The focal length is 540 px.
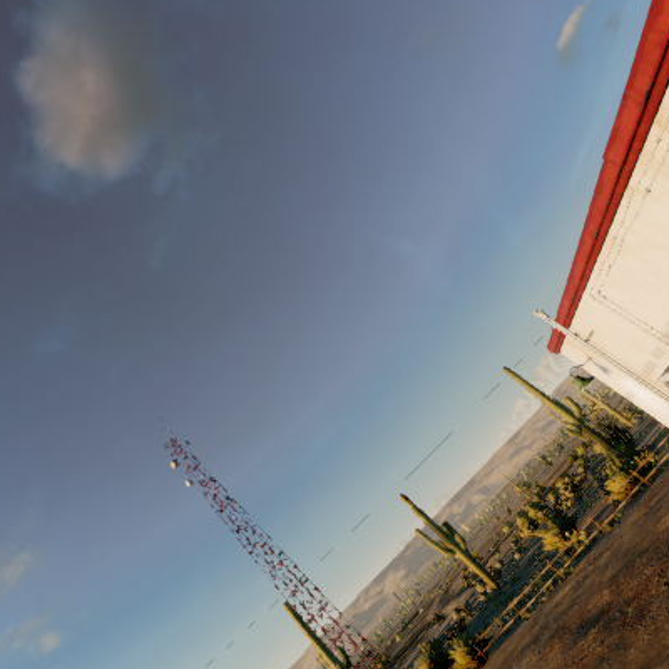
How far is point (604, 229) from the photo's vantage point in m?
6.42

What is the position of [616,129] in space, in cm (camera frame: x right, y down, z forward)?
(238, -173, 481)

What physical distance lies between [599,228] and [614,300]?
2.01 m

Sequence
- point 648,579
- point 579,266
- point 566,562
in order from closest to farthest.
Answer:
1. point 579,266
2. point 648,579
3. point 566,562

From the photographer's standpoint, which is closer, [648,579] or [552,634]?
[648,579]

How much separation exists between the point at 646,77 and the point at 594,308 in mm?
5227

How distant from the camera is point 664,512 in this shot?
1680 cm

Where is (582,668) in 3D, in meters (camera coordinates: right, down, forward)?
(5.69, 7.75, 12.49)

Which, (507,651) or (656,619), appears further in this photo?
(507,651)

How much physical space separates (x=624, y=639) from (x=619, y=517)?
40.2 feet

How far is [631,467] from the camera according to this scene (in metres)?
23.5

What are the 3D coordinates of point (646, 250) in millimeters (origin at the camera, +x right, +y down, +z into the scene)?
(3466, -926, 6286)

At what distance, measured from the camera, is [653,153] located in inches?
191

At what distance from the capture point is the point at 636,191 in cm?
551

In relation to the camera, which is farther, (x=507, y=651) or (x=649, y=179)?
(x=507, y=651)

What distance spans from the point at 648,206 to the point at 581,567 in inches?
803

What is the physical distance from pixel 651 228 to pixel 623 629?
10.6 m

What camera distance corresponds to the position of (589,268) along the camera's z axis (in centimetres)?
756

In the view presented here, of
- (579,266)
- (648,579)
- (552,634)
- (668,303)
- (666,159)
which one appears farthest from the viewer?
(552,634)

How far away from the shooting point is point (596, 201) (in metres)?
5.98

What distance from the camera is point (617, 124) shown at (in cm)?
475

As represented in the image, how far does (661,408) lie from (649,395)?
0.47 meters

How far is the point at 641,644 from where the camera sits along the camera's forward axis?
10.9 meters
